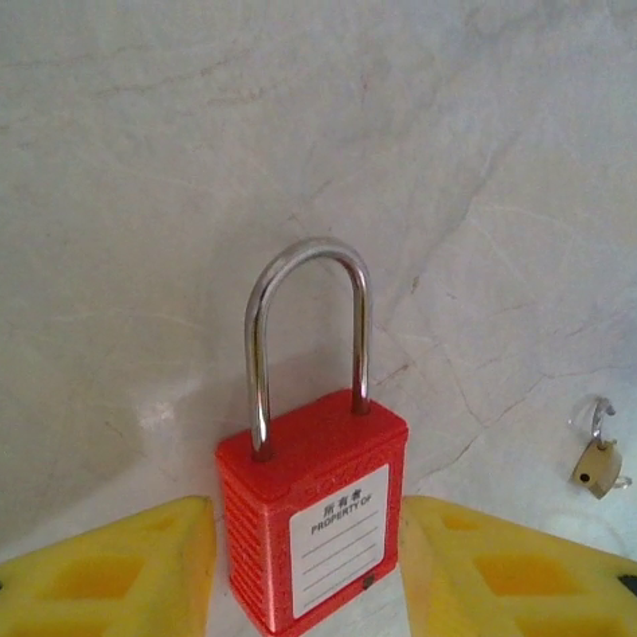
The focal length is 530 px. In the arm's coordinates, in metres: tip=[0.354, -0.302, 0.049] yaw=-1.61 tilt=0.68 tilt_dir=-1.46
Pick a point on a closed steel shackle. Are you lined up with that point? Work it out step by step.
Closed steel shackle: at (308, 323)
Where the gripper would land if lowered vertically: (276, 497)
Gap right in the picture ≈ 0.022 m
Gap up in the picture ≈ 0.025 m
Picture right, in the arm's axes = (cos(yaw), sin(yaw)) = (cos(-1.61), sin(-1.61)) = (-0.039, -0.999)
Picture up, in the arm's axes = (-sin(yaw), cos(yaw)) = (0.999, -0.039)
Move = gap right · picture right + gap up · picture up = 0.022 · (-0.039, -0.999) + 0.025 · (0.999, -0.039) = (0.024, -0.023) m
New position = tip + move = (0.354, -0.302) + (0.024, -0.023) = (0.378, -0.325) m
Distance to move = √(0.024² + (-0.023)²) = 0.033 m
Lined up (within 0.02 m)? 0.033 ≥ 0.02, so no
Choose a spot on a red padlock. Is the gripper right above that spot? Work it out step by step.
Red padlock: at (317, 524)
Where the gripper would land if lowered vertically: (276, 497)
Gap right in the picture ≈ 0.008 m
Gap up in the picture ≈ -0.011 m
Picture right, in the arm's axes = (cos(yaw), sin(yaw)) = (cos(-1.61), sin(-1.61)) = (-0.039, -0.999)
Picture up, in the arm's axes = (-sin(yaw), cos(yaw)) = (0.999, -0.039)
Move = gap right · picture right + gap up · picture up = 0.008 · (-0.039, -0.999) + (-0.011) · (0.999, -0.039) = (-0.011, -0.008) m
New position = tip + move = (0.354, -0.302) + (-0.011, -0.008) = (0.343, -0.310) m
Distance to move = √((-0.011)² + (-0.008)²) = 0.014 m
Lined up (within 0.02 m)? 0.014 < 0.02, so yes
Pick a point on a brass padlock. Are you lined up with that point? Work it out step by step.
Brass padlock: at (597, 461)
Where the gripper would land if lowered vertically: (276, 497)
Gap right in the picture ≈ 0.189 m
Gap up in the picture ≈ -0.082 m (measured in the arm's xy plane; from this camera angle, the point appears above the landing spot)
Picture right, in the arm's axes = (cos(yaw), sin(yaw)) = (cos(-1.61), sin(-1.61)) = (-0.039, -0.999)
Picture up, in the arm's axes = (-sin(yaw), cos(yaw)) = (0.999, -0.039)
Move = gap right · picture right + gap up · picture up = 0.189 · (-0.039, -0.999) + (-0.082) · (0.999, -0.039) = (-0.089, -0.186) m
New position = tip + move = (0.354, -0.302) + (-0.089, -0.186) = (0.265, -0.488) m
Distance to move = √((-0.089)² + (-0.186)²) = 0.206 m
Lined up (within 0.02 m)? 0.206 ≥ 0.02, so no
